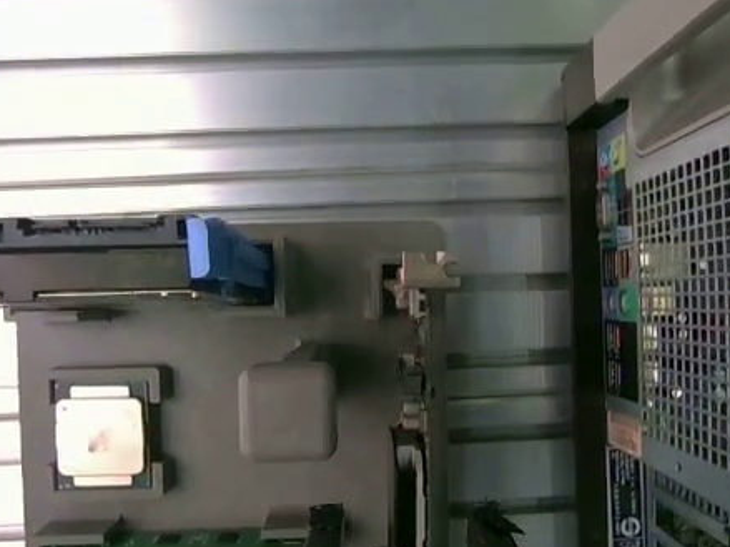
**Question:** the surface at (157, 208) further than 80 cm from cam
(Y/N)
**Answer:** N

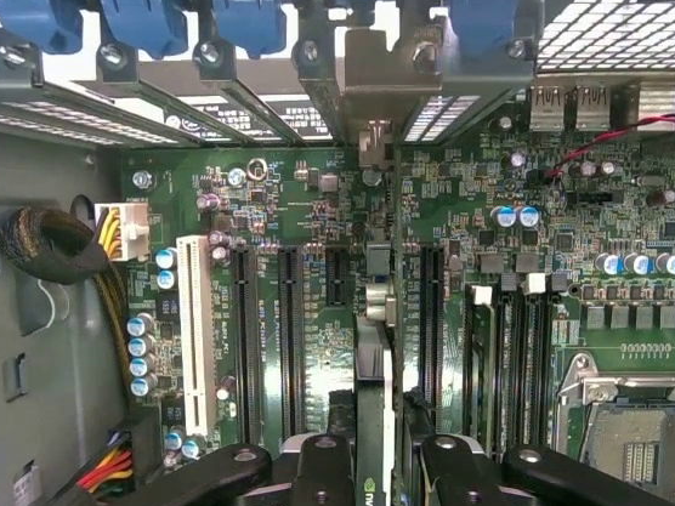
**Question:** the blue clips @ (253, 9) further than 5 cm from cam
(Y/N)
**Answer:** Y

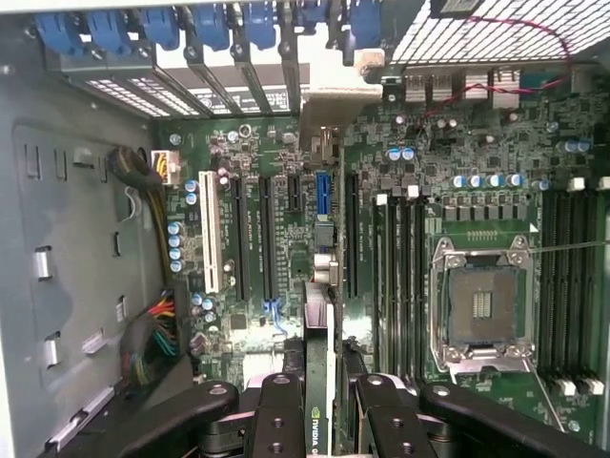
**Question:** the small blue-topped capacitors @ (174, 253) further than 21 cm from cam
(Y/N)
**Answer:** Y

